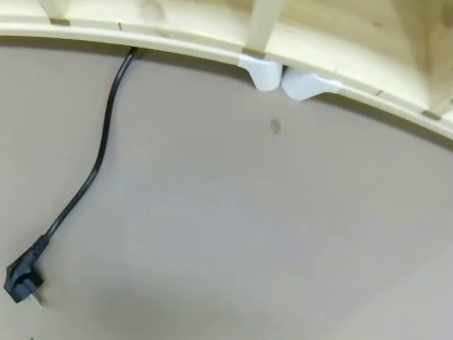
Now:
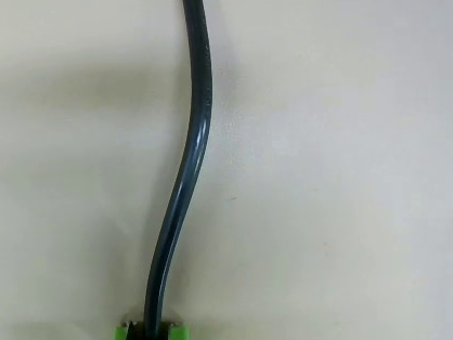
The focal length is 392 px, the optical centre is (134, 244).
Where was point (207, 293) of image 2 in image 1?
[67, 225]
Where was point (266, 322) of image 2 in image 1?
[87, 244]
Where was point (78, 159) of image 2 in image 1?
[38, 165]
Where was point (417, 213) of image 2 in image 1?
[163, 214]
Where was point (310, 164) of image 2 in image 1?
[115, 184]
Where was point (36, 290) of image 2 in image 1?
[8, 208]
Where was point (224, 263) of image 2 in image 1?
[75, 214]
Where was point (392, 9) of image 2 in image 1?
[167, 130]
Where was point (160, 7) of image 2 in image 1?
[79, 122]
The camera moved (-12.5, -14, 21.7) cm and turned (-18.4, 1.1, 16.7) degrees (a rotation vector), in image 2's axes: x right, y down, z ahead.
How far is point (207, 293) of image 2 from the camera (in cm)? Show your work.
Same point in image 1: (67, 225)
Lens distortion: small
With the camera's turn undone = (67, 225) rotated by (18.4, -1.1, -16.7) degrees = (33, 117)
Disparity in y = 117 - 293 = -176 px
Pixels from centre = 117 - 244 = -127 px
Depth = (focal length * move down - pixels from centre * move ahead) / disparity = (392 * (-14) - (-127) * 21.7) / (-176) = (-5488 - (-2755.9)) / (-176) = -2732.1 / (-176) = 15.5 cm
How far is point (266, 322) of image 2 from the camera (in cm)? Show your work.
Same point in image 1: (87, 244)
Lens distortion: too large to triangulate
Depth by eye ~ 15.5 cm
